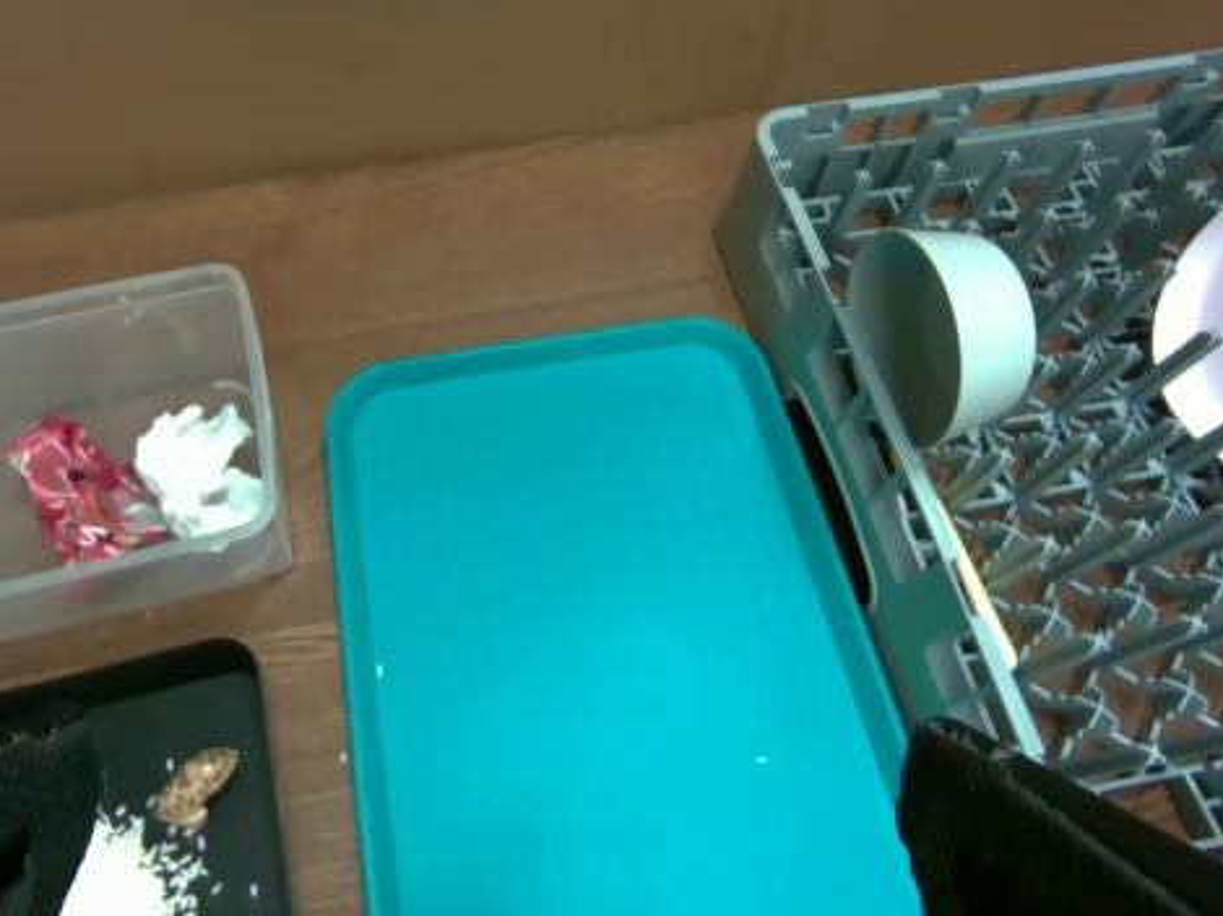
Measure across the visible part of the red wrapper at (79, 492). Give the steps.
Actual size ≈ 5.7 cm
Edge pixels: (39, 516), (124, 467)
Size in pixels = √((124 - 39)² + (516 - 467)²) = 98 px
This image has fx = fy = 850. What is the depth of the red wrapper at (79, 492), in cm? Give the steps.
Distance from the camera = focal length · actual size / size in pixels = 850 · 5.7 / 98 = 49.4 cm
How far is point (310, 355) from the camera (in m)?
0.609
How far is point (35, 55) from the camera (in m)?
0.580
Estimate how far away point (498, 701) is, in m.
0.490
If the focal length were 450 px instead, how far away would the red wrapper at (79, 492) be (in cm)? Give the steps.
Distance from the camera = focal length · actual size / size in pixels = 450 · 5.7 / 98 = 26.2 cm
